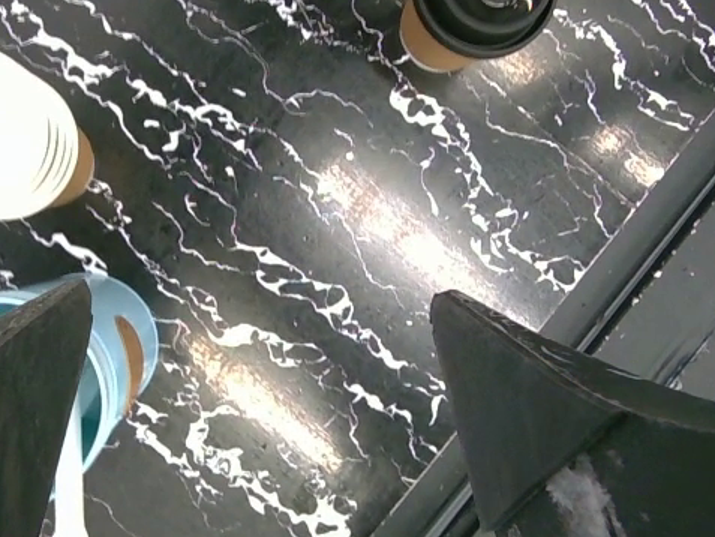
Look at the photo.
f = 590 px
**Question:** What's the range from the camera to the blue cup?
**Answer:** 0.280 m

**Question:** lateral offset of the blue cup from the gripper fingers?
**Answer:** left 0.078 m

